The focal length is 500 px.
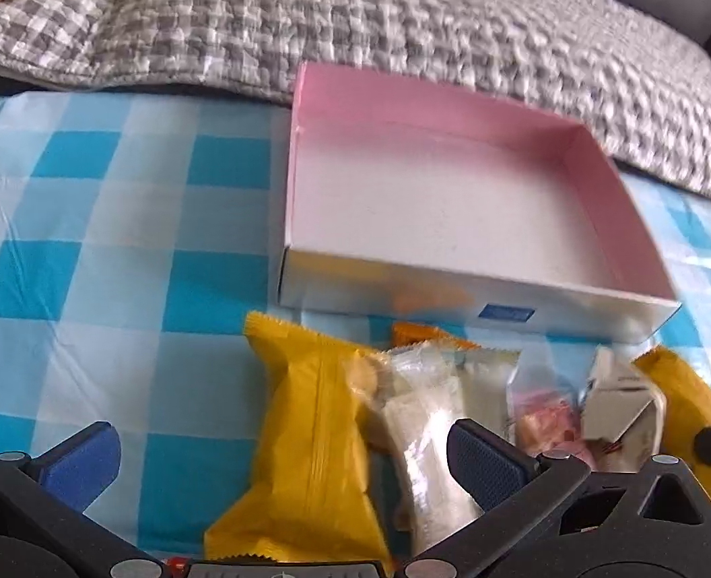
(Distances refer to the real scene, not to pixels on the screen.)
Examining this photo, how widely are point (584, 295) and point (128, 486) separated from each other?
253 mm

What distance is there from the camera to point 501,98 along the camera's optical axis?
0.380 meters

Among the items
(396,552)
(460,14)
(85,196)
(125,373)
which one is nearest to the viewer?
(396,552)

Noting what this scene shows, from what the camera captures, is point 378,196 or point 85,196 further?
point 378,196

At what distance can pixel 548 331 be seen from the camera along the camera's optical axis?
0.288 m

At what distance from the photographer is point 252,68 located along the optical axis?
0.370 meters

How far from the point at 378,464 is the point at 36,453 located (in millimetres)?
158

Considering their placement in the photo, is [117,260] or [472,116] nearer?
[117,260]

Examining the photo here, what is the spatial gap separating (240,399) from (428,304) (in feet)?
0.363

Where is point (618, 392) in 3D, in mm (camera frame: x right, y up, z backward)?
(132, -49, -221)

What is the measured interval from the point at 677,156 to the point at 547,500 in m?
0.534

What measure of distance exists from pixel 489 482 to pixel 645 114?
0.492 metres

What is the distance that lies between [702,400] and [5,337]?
0.388m

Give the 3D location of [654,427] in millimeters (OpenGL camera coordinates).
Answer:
(150, -65, -210)

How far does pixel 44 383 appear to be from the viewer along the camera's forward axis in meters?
0.209

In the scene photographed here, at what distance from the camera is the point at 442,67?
403 millimetres

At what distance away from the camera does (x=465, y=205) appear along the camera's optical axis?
0.351 metres

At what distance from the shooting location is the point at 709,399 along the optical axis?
238 mm

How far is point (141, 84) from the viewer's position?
36.8 centimetres

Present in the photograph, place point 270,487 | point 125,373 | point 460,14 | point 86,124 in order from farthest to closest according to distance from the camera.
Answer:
point 460,14 > point 86,124 > point 125,373 > point 270,487

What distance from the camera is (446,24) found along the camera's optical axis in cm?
41.7

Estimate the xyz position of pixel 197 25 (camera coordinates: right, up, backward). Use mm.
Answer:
(-126, 225, -369)

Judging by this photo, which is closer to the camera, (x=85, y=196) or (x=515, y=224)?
(x=85, y=196)
